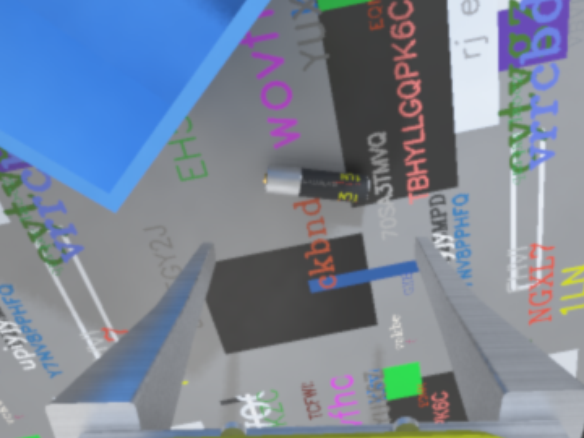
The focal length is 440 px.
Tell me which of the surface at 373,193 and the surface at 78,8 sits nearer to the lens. The surface at 78,8
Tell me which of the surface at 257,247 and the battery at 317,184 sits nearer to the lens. The battery at 317,184
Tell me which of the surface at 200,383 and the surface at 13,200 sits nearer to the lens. The surface at 13,200
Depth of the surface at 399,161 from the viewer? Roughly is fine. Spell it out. Nine inches
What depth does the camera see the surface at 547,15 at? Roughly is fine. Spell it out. Seven inches
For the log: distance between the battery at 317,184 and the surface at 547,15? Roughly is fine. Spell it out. Five inches
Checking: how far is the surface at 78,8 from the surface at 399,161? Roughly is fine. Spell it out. Six inches
